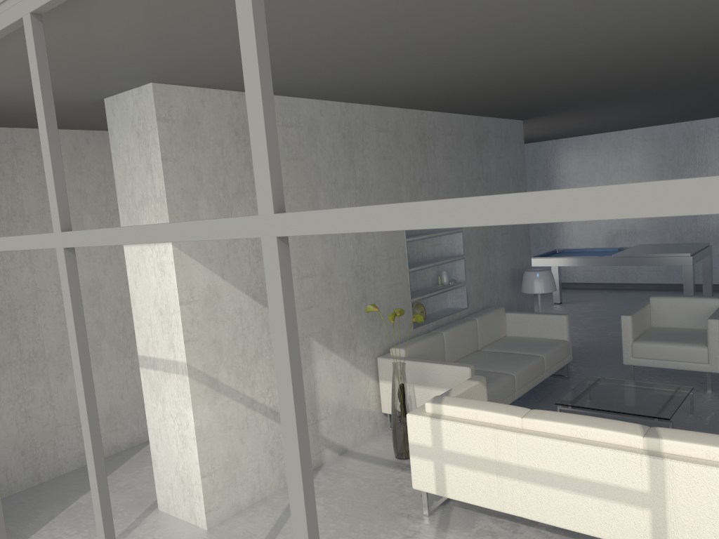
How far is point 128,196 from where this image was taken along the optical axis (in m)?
3.57

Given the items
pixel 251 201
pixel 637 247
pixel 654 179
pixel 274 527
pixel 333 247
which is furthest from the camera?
pixel 654 179

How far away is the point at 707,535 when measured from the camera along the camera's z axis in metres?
2.55

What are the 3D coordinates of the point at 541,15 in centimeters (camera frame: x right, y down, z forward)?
(78, -109, 267)

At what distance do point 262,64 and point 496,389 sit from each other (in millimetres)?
3658

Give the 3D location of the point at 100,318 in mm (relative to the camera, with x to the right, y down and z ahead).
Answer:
(-1990, 374, 4776)

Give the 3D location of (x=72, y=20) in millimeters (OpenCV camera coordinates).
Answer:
(-1008, -875, 2189)

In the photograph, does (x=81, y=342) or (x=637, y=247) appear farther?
(x=637, y=247)

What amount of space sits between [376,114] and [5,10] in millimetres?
3127

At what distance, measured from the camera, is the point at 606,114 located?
7.04m

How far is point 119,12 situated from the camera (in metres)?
2.15

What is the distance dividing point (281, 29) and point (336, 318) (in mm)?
2324

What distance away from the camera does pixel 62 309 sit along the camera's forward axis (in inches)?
179

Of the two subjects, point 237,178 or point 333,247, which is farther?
point 333,247

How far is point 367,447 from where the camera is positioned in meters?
4.54

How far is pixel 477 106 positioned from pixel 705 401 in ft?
9.82

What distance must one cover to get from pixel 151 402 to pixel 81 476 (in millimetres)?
1278

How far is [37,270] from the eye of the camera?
442cm

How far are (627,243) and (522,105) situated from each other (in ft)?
16.8

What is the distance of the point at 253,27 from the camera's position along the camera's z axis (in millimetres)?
1290

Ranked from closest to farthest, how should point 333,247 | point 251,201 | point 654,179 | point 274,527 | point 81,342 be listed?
point 81,342
point 274,527
point 251,201
point 333,247
point 654,179

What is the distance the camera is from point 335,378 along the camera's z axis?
4417mm
